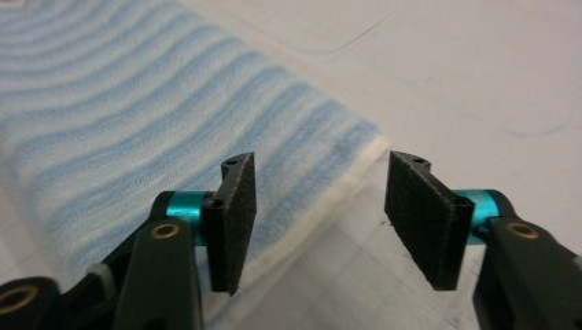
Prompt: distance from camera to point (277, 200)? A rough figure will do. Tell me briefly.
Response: Point (277, 200) sits about 12 centimetres away.

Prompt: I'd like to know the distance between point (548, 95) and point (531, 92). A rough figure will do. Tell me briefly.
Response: 1 centimetre

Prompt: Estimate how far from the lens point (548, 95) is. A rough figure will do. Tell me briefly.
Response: It's roughly 18 centimetres from the lens.

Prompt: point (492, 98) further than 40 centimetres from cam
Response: Nope.

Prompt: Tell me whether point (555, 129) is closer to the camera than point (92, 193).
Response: Nope.

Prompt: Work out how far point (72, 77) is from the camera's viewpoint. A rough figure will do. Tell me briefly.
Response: Roughly 19 centimetres from the viewpoint.

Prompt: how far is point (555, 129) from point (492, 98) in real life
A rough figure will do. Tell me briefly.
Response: They're about 4 centimetres apart.

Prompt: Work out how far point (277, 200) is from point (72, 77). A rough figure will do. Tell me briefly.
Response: My estimate is 16 centimetres.

